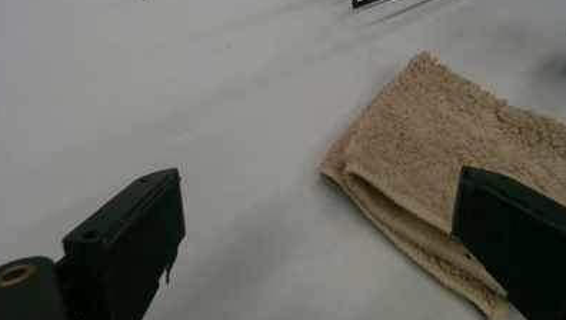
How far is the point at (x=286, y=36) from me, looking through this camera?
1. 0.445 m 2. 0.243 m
2
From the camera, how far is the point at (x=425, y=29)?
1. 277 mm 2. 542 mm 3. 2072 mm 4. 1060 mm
1
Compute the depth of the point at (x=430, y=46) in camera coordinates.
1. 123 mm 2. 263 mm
2
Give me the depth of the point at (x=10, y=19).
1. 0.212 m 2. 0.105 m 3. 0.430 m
1
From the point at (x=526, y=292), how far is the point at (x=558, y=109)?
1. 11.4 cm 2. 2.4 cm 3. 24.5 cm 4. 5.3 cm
3
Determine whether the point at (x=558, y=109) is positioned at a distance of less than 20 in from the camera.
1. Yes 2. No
1
